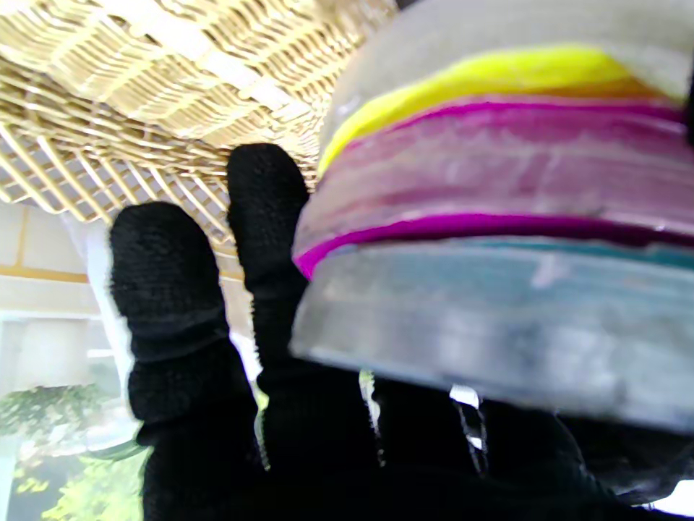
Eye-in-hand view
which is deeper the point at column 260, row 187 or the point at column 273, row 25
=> The point at column 273, row 25.
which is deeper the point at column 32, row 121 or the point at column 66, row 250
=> The point at column 66, row 250.
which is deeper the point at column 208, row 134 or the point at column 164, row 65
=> The point at column 208, row 134.
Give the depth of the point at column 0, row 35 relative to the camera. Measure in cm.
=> 19.3 cm.
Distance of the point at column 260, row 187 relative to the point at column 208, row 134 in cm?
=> 21.2 cm.
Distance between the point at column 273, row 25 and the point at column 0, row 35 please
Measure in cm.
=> 11.9 cm.
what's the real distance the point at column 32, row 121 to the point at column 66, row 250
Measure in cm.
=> 31.5 cm.
